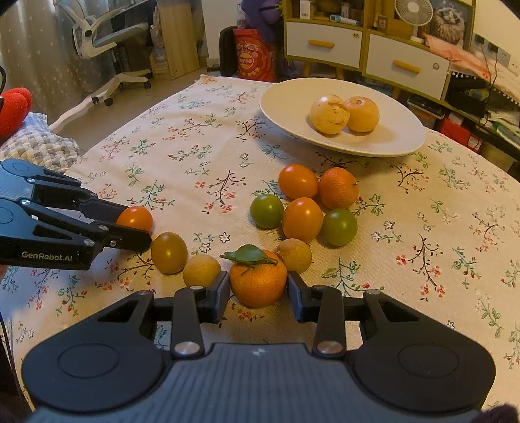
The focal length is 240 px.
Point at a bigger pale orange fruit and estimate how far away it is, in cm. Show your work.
Location: (259, 285)
Edges: (233, 293), (286, 268)
Apparent span = sqrt((286 - 233)^2 + (293 - 268)^2) = 59 px
Physical span: about 3.4 cm
Distance = focal length * physical span / apparent span = 240 * 3.4 / 59 = 13.8 cm
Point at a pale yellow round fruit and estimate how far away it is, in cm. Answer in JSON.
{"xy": [329, 112], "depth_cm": 24.5}
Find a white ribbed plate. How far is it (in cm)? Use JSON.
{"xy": [286, 103], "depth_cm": 29.1}
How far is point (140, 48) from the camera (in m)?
1.388
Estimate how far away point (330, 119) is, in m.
0.248
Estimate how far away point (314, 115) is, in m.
0.261
